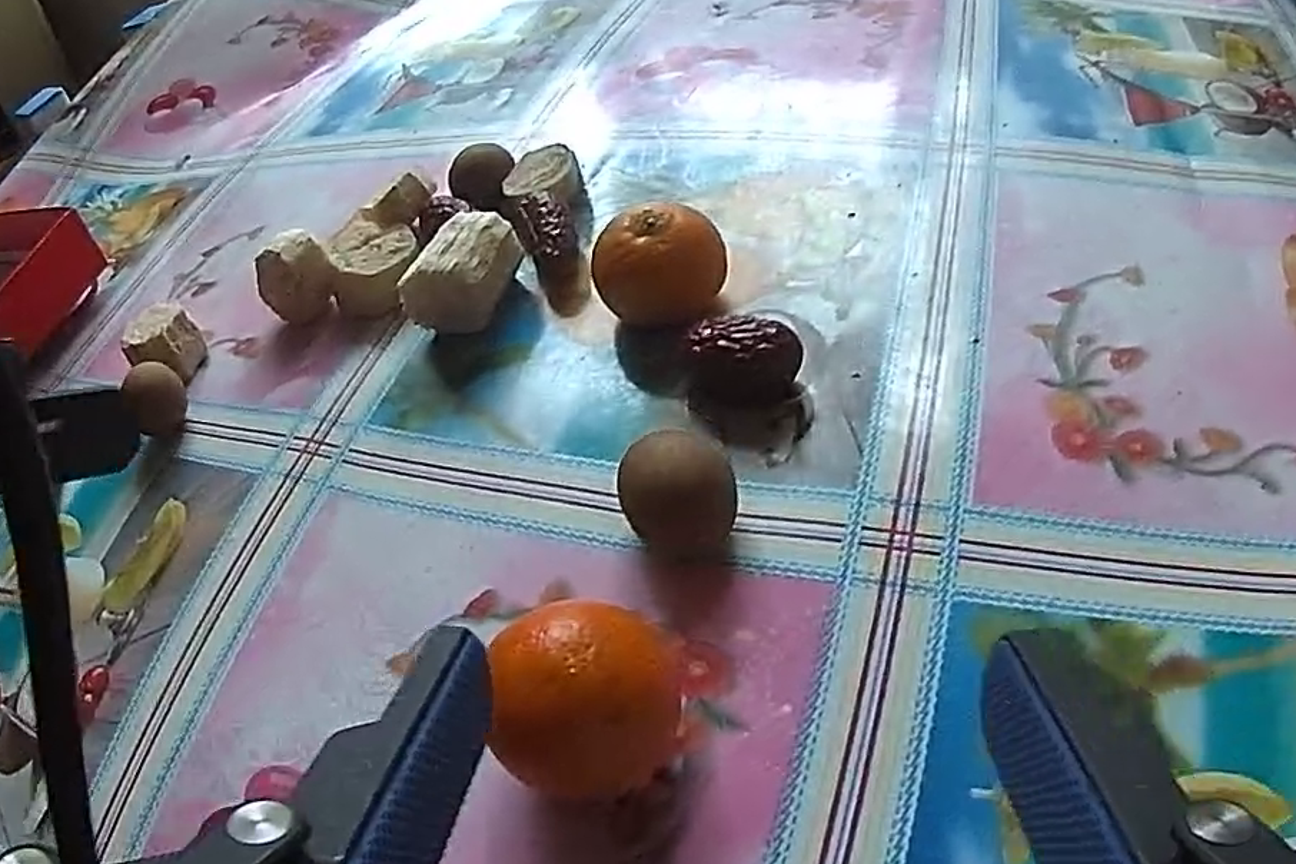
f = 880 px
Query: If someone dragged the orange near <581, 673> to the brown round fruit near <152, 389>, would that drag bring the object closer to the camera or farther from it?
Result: farther
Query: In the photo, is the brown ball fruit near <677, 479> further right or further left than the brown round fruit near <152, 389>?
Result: right
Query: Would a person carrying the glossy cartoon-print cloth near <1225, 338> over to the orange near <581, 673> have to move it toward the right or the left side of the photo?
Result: left
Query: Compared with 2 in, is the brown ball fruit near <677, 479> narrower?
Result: yes
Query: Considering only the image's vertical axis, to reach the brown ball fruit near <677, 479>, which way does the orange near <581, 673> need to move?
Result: up
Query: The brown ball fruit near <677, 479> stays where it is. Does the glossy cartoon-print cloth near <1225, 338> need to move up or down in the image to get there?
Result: down
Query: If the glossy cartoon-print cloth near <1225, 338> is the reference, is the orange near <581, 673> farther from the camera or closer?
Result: closer
